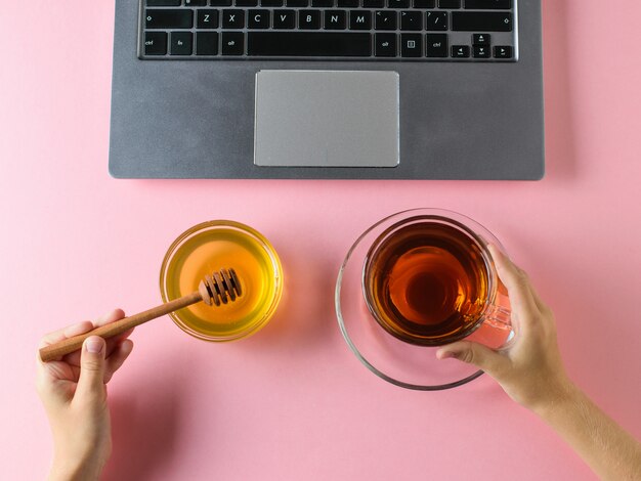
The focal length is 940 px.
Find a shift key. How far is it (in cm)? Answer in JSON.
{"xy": [481, 20], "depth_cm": 71.2}
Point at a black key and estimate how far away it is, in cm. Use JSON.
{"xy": [308, 44], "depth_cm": 71.4}
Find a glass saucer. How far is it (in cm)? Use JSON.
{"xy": [382, 342], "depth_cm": 70.8}
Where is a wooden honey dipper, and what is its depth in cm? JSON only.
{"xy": [206, 294], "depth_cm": 68.3}
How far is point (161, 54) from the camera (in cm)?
71.4
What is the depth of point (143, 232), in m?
0.73
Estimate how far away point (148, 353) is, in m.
0.73
